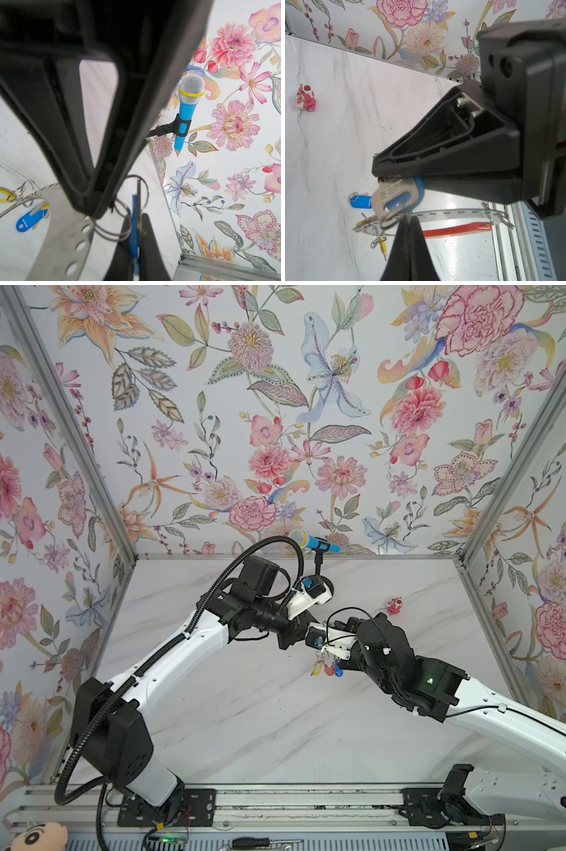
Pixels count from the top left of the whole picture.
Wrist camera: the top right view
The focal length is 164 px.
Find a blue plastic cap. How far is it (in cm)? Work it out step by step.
Pixel: (393, 193)
Opposite edges: (371, 205), (422, 184)
Apparent size = sqrt((422 - 371)^2 + (205 - 184)^2) = 55 px
Physical size ≈ 3.0 cm
Distance from the camera = focal length * physical size / apparent size = 164 * 3.0 / 55 = 8.9 cm
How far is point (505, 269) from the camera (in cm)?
32.3
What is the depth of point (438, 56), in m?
0.635
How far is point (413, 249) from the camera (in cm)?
6.9
